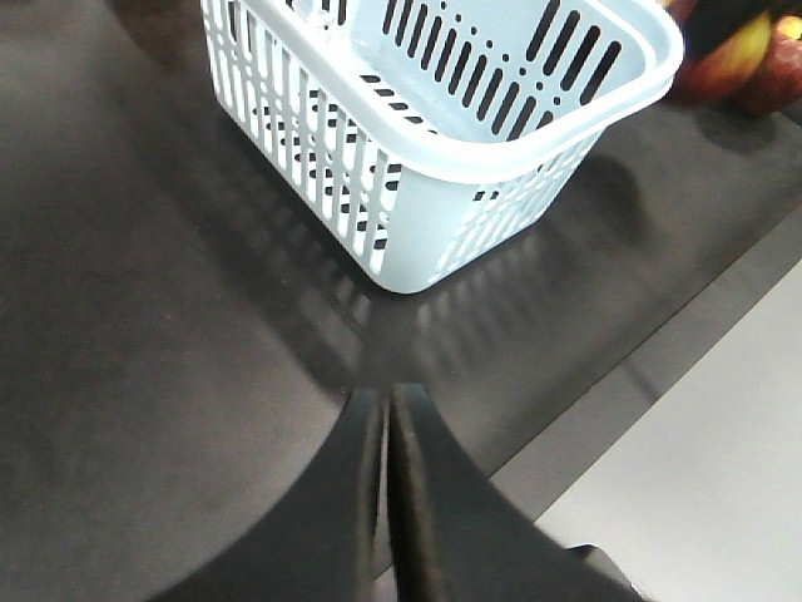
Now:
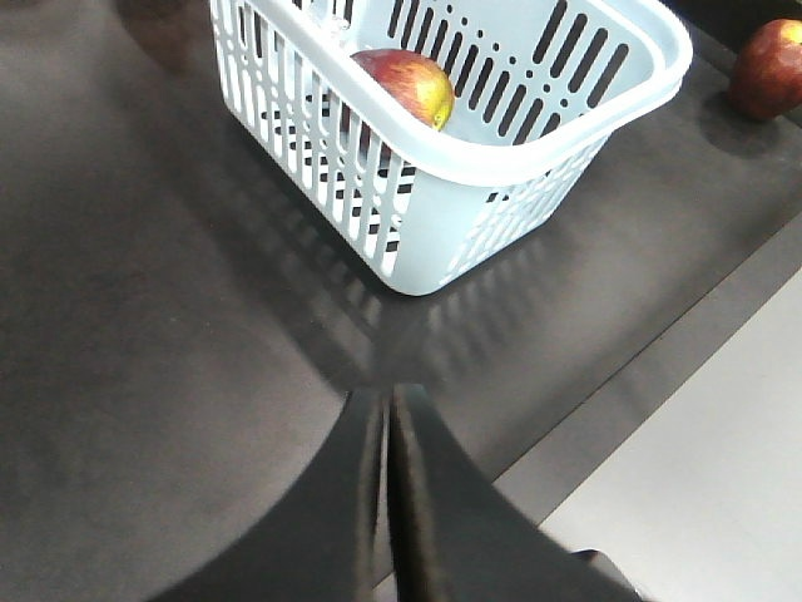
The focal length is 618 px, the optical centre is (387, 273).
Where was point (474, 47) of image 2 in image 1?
[467, 44]
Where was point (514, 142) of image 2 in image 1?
[506, 140]
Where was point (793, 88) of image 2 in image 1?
[790, 84]
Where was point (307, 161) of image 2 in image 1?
[296, 157]
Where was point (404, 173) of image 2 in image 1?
[390, 170]
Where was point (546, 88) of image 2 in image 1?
[539, 86]
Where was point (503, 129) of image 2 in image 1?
[496, 127]
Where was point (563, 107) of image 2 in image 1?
[556, 105]
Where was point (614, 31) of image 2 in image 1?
[607, 29]
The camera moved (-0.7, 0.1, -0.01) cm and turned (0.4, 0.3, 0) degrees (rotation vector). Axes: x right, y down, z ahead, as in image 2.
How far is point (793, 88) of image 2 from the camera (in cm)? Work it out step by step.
Same point in image 1: (790, 84)
Lens distortion: small
With the camera's turn undone = (790, 84) rotated by (-0.4, -0.3, 0) degrees = (785, 89)
Shift in x = 785 - 793 = -8 px, too small to triangulate
Estimated depth ≈ 52.7 cm
